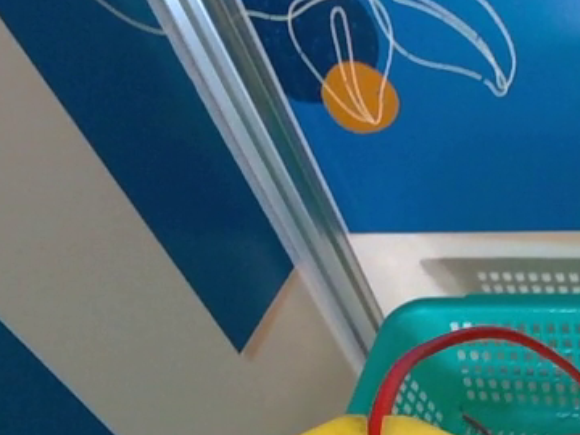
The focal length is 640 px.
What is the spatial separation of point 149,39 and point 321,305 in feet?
0.93

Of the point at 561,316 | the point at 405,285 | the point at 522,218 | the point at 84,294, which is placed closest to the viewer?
the point at 84,294

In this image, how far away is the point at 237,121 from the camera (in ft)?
1.60

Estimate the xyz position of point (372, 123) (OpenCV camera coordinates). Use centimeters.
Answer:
(6.3, -7.1, 47.6)

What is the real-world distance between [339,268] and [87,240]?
249 mm

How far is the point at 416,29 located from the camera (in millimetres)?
407

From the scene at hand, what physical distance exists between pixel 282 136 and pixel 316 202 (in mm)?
71

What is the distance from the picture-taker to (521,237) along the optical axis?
1.584 ft

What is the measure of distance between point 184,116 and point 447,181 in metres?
0.20

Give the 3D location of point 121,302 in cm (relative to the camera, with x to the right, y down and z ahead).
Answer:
(-10.5, 5.3, 41.5)

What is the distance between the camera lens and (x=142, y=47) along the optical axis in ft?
1.43

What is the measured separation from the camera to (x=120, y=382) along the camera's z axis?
0.41 m

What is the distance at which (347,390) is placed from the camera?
63.5 centimetres

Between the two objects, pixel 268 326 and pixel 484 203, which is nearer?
pixel 484 203

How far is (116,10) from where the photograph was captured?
1.371ft

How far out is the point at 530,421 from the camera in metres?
0.48

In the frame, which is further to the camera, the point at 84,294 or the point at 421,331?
the point at 421,331

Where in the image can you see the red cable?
(538, 348)
